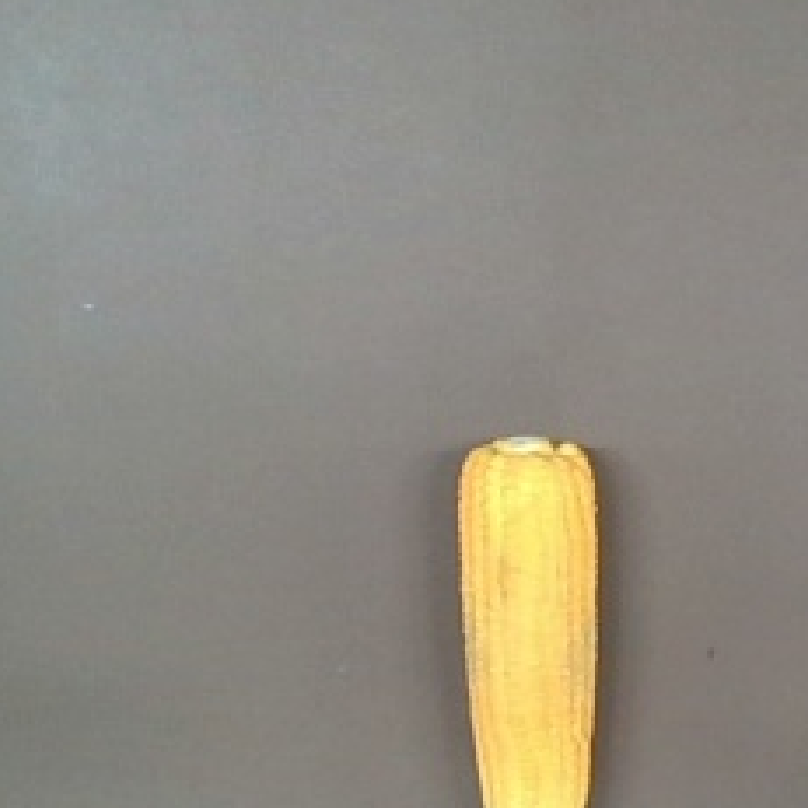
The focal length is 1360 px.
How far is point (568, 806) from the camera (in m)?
0.521
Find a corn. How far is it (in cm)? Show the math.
Position in the image: (529, 487)
Endpoints: (466, 641), (596, 641)
Apparent size = 596 − 466 = 130 px
Actual size ≈ 4.8 cm
Distance = focal length × actual size / apparent size = 1360 × 4.8 / 130 = 50.2 cm
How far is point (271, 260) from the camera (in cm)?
52.4
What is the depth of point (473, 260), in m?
0.521
